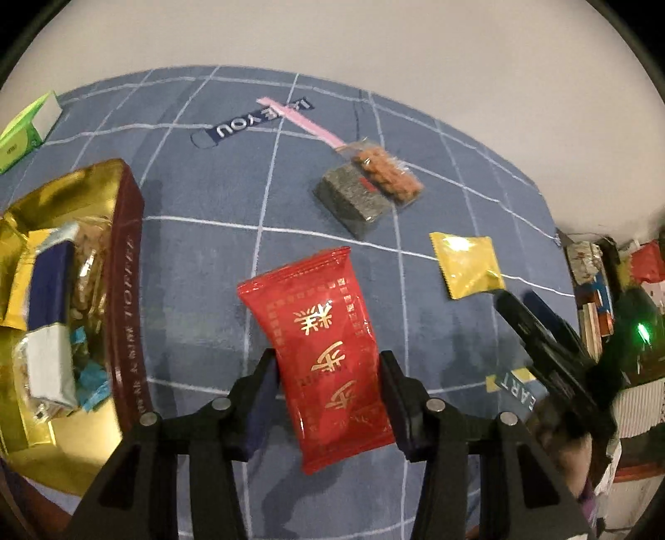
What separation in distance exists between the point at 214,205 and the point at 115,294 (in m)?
0.110

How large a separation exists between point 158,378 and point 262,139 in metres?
0.236

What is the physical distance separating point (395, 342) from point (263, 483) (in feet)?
0.488

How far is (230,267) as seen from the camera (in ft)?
0.587

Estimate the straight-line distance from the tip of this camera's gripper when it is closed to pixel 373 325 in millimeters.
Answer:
75

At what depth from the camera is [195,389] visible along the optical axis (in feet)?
0.480

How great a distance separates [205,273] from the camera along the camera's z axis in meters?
0.172

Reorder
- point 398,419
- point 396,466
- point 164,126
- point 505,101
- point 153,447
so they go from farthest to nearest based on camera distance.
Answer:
point 505,101, point 164,126, point 396,466, point 398,419, point 153,447

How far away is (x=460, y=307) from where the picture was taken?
0.229m

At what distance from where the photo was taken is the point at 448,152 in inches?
12.51

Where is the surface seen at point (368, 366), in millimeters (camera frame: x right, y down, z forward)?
(19, 36, 111)

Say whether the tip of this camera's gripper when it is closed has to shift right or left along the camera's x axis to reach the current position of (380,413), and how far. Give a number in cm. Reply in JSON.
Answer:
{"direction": "right", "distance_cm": 2.5}

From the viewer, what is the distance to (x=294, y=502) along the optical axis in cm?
13.5

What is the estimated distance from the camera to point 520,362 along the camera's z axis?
0.237 meters

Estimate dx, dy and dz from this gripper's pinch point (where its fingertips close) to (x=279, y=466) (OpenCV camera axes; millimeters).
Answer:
(-33, 90, 13)

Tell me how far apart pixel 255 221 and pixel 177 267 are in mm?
72

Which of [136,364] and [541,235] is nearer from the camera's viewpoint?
[136,364]

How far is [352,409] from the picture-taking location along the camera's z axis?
4.21 inches

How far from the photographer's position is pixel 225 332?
6.47 inches

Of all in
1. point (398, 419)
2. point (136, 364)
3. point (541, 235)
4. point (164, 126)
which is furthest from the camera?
point (541, 235)

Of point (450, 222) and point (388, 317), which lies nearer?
point (388, 317)

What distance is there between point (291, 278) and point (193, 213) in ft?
0.405

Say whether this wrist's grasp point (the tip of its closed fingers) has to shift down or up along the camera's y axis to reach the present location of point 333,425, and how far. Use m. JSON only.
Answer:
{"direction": "down", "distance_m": 0.028}

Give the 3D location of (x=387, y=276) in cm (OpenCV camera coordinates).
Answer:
(5.1, -0.9, 21.4)

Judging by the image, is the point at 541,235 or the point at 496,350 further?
the point at 541,235

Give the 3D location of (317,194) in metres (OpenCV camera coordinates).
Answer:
(-0.009, -0.083, 0.217)

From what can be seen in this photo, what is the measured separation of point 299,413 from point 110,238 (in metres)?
0.148
